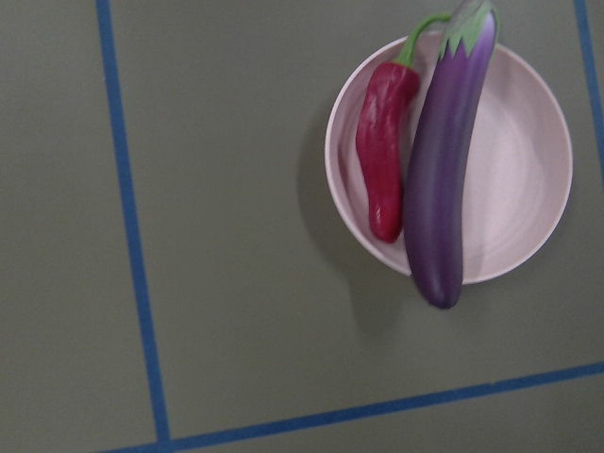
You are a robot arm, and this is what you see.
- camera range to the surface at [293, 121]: 34.8 cm
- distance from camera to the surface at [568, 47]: 38.0 cm
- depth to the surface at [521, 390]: 36.7 cm
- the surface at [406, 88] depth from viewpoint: 33.1 cm
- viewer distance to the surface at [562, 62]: 37.9 cm
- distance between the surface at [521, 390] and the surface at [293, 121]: 29.3 cm
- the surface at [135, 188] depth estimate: 33.2 cm
